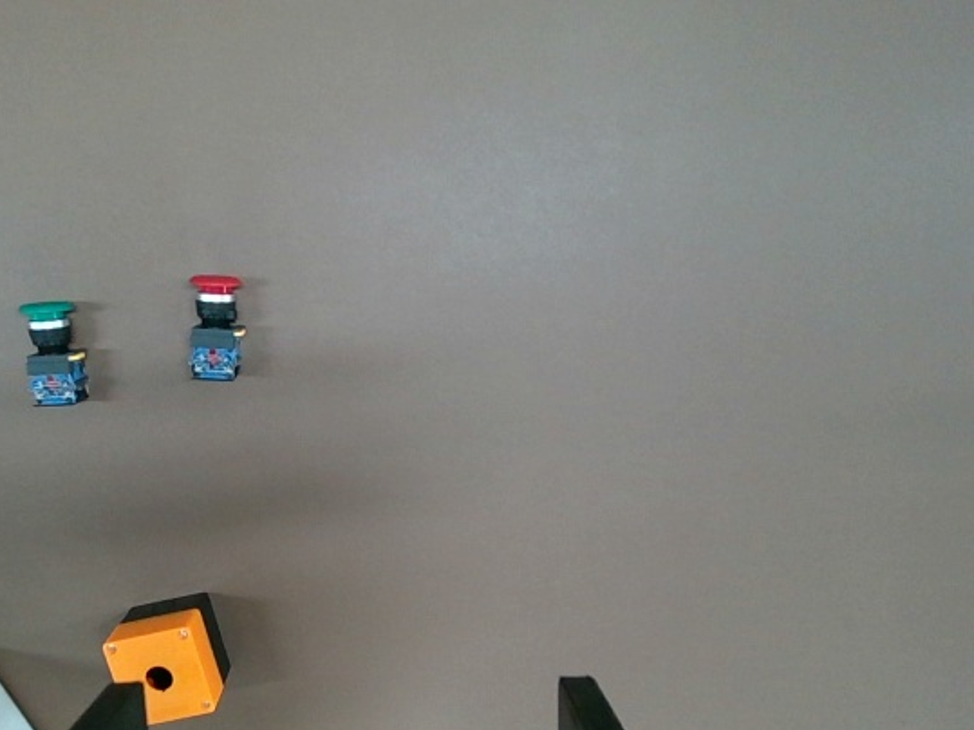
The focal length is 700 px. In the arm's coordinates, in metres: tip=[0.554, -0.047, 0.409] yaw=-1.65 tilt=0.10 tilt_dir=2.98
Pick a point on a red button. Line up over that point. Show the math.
Red button: at (214, 326)
Going straight down, the gripper lands at: (385, 402)
Offset right in the image ≈ -0.129 m
Offset up in the image ≈ 0.064 m
Image right, in the arm's axes = (cos(yaw), sin(yaw)) = (cos(-1.65), sin(-1.65)) = (-0.079, -0.997)
Image up, in the arm's axes = (-sin(yaw), cos(yaw)) = (0.997, -0.079)
Move = offset right * image right + offset up * image up = -0.129 * (-0.079, -0.997) + 0.064 * (0.997, -0.079) = (0.074, 0.124) m
Goal = tip + move = (0.554, -0.047) + (0.074, 0.124) = (0.628, 0.077) m
Length of the move = sqrt(0.074^2 + 0.124^2) = 0.144 m
Lined up already (within 0.02 m)? 0.144 >= 0.02, so no
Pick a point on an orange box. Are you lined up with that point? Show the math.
Orange box: at (165, 662)
Going straight down, the gripper lands at: (385, 402)
Offset right in the image ≈ -0.176 m
Offset up in the image ≈ -0.197 m
Image right, in the arm's axes = (cos(yaw), sin(yaw)) = (cos(-1.65), sin(-1.65)) = (-0.079, -0.997)
Image up, in the arm's axes = (-sin(yaw), cos(yaw)) = (0.997, -0.079)
Move = offset right * image right + offset up * image up = -0.176 * (-0.079, -0.997) + (-0.197) * (0.997, -0.079) = (-0.183, 0.191) m
Goal = tip + move = (0.554, -0.047) + (-0.183, 0.191) = (0.371, 0.144) m
Length of the move = sqrt((-0.183)^2 + 0.191^2) = 0.265 m
Lined up (within 0.02 m)? 0.265 >= 0.02, so no
